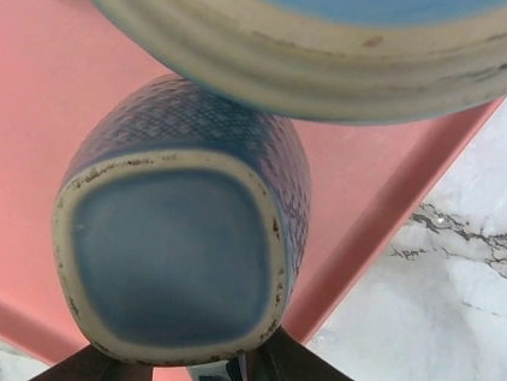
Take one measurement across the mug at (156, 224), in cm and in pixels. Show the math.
Physical span ≈ 4.5 cm
Edges: (61, 187), (294, 277)
Span in pixels = √((294 − 61)² + (277 − 187)²) = 250 px
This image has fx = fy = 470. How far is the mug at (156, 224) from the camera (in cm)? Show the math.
Depth = focal length × physical span ÷ span in pixels = 470 × 4.5 ÷ 250 = 8.5 cm
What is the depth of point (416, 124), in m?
0.159
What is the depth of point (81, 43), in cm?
15.5
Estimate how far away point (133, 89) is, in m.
0.160
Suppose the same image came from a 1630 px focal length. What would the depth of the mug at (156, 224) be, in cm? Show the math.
Depth = focal length × physical span ÷ span in pixels = 1630 × 4.5 ÷ 250 = 29.3 cm
